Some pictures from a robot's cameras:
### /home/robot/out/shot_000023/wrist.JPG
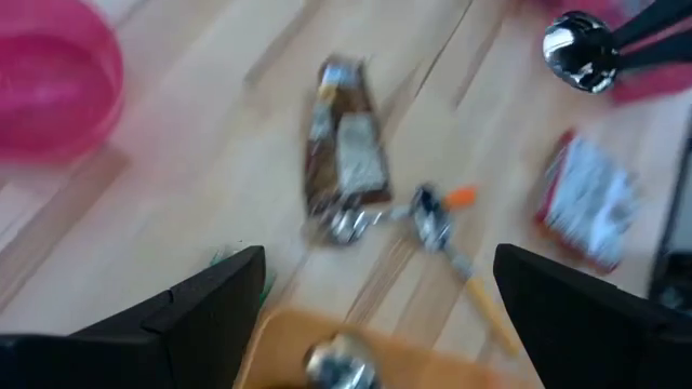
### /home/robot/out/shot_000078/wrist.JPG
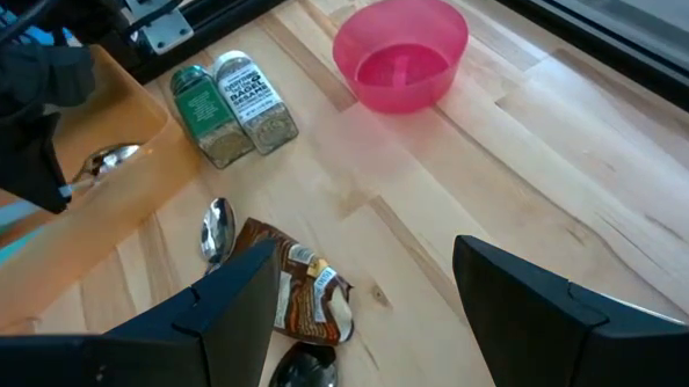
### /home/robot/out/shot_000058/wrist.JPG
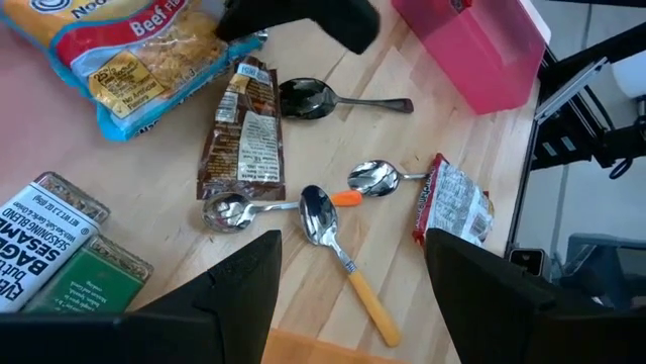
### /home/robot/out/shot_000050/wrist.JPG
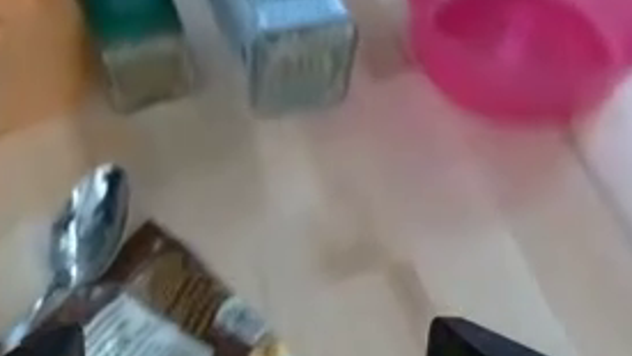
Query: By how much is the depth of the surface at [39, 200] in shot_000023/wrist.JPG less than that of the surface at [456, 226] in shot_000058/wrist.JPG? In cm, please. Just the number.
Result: 16.2
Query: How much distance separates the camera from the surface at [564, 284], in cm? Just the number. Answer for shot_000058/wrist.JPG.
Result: 129.4
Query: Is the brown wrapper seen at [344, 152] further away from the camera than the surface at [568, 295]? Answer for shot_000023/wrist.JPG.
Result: yes
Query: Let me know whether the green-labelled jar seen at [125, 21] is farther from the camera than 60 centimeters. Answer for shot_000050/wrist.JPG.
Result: no
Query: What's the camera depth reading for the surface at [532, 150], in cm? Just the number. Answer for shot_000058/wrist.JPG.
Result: 59.4
